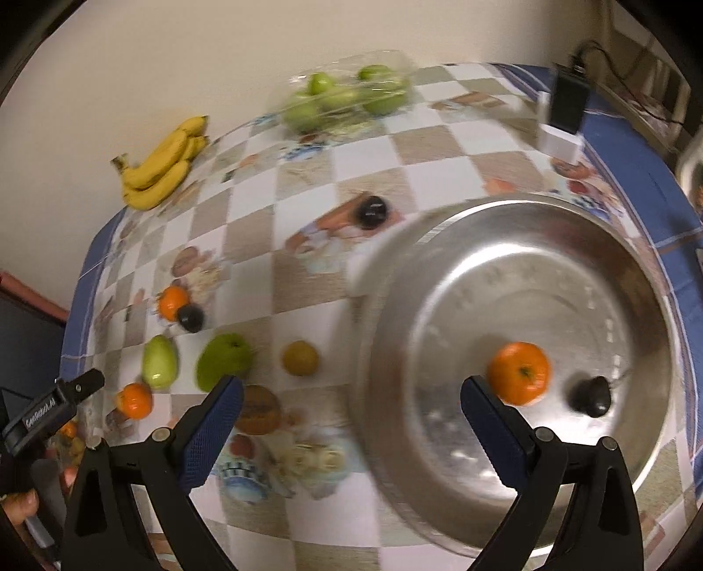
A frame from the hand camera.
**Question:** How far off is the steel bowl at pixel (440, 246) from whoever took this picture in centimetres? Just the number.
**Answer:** 16.7

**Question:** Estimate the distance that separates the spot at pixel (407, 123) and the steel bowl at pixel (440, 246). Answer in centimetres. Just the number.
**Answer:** 19.0

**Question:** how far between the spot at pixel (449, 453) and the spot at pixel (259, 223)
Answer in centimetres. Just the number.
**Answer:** 26.1

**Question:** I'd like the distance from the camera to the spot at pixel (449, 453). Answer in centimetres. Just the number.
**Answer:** 13.9

